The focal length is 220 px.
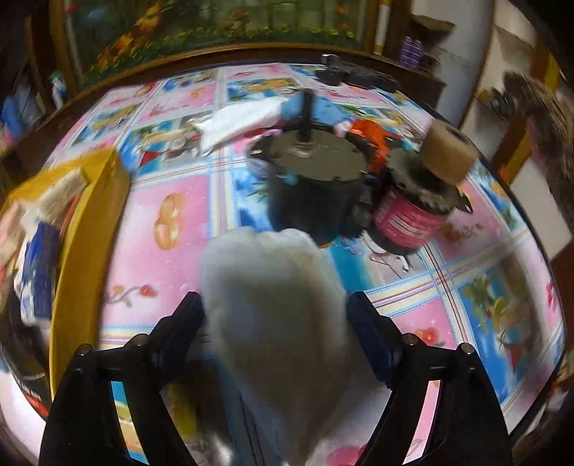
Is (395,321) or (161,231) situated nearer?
(395,321)

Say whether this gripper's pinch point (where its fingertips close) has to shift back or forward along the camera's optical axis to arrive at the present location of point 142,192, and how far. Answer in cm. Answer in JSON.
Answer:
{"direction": "forward", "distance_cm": 4.0}

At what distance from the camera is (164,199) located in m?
0.165

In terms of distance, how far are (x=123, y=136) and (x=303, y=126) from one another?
280mm

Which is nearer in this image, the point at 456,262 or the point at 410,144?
the point at 456,262

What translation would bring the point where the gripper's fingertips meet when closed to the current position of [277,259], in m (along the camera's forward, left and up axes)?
(-0.012, -0.001, 0.022)

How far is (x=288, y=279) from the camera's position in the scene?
0.115 meters

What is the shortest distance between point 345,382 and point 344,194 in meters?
0.097

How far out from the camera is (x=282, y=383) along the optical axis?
0.092m

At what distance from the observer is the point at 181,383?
0.092 metres

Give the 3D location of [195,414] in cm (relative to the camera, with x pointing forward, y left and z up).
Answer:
(8.2, 4.2, -9.4)

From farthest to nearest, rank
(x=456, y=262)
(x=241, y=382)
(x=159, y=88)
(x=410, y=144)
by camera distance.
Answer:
(x=159, y=88), (x=410, y=144), (x=456, y=262), (x=241, y=382)

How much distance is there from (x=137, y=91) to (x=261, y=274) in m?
0.555

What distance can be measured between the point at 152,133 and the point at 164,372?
10.90 inches

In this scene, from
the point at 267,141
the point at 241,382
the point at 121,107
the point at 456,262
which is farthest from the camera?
the point at 121,107

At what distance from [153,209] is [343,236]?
148 millimetres

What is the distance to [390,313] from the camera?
0.384 feet

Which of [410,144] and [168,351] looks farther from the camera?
[410,144]

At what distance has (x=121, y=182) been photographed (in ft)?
0.508

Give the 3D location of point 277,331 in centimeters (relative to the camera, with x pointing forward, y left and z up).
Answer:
(10.5, 0.0, -4.9)

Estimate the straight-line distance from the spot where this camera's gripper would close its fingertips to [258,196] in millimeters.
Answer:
76

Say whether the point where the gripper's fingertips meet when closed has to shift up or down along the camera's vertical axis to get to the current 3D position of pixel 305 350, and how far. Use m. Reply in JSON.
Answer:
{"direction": "down", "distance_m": 0.023}

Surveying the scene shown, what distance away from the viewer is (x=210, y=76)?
377mm

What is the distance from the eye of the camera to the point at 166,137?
22.3 cm

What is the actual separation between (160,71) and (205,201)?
46.41 inches

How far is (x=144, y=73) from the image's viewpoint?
0.768m

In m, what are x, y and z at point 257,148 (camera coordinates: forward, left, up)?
(0.109, 0.010, 0.046)
